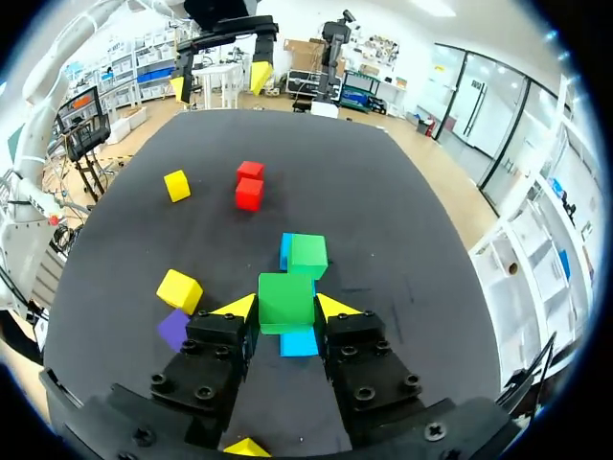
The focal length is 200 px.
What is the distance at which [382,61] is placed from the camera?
3088mm

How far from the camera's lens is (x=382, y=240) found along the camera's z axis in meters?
0.264

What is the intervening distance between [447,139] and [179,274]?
5.446 m

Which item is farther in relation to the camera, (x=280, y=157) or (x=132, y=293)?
(x=280, y=157)

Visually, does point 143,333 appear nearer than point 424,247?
Yes

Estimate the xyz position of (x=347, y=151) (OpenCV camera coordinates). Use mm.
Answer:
(118, -158, 417)

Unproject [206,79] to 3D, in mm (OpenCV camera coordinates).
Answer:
(-1227, -2038, 2124)

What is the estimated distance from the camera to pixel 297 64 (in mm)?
2791

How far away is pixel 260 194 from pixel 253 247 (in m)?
0.071

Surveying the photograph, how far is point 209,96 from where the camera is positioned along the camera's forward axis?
2308mm

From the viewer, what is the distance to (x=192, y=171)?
311 millimetres

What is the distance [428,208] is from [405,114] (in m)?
5.140

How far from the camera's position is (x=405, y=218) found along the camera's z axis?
30.3 cm

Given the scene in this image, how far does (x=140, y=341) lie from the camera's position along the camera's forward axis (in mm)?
133

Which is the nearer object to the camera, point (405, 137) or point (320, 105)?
point (320, 105)

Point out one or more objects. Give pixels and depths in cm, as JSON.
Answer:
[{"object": "blue cube", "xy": [300, 342], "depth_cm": 14.2}]

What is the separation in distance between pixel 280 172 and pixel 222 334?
297 mm

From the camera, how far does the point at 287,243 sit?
20.6 centimetres
